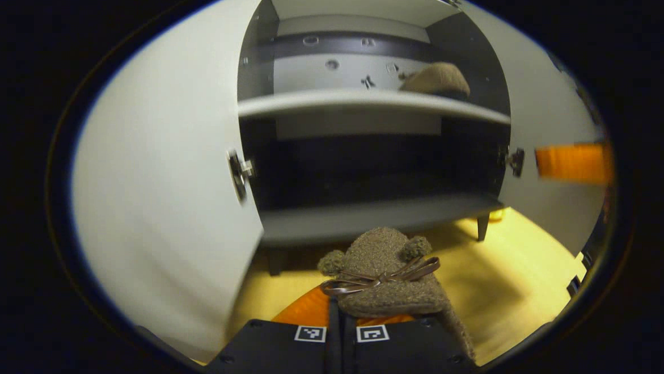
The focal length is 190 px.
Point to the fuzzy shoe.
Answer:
(381, 267)

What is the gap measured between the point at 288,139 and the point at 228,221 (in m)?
0.376

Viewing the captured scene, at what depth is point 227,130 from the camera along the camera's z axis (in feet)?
0.549

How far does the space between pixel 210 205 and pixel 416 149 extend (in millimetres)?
531

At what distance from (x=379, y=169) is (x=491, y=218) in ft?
1.282

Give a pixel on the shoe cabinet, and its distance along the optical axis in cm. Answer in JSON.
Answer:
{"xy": [371, 214], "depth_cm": 29.0}

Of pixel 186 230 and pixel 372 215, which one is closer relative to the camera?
pixel 186 230

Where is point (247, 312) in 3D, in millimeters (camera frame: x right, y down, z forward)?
(-150, 240, 214)

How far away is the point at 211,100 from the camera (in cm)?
12.7

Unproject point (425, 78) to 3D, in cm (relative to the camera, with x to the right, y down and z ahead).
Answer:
(15.4, -21.1, 22.5)

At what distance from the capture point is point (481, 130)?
29.9 cm

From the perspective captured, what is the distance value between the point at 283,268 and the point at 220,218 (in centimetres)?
23.7

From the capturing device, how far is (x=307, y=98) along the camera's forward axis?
193 mm

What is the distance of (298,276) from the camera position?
0.305m

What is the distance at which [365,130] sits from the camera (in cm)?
47.6

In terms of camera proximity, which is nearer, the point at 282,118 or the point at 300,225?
the point at 300,225

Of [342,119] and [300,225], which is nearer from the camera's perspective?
[300,225]

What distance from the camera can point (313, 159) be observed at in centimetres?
50.5

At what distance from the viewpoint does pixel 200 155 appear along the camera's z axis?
122 mm
